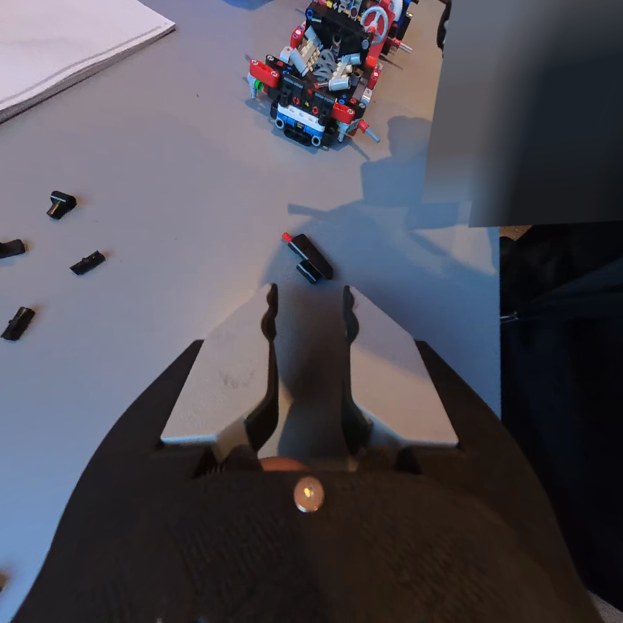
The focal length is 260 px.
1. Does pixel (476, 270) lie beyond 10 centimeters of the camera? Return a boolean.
true
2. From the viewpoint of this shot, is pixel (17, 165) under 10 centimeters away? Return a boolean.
false
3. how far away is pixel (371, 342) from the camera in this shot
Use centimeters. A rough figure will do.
roughly 9 centimeters
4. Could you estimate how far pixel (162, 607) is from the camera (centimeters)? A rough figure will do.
roughly 4 centimeters
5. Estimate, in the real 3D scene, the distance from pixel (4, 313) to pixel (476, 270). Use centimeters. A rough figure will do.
roughly 31 centimeters
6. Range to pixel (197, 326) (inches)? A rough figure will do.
roughly 6 inches
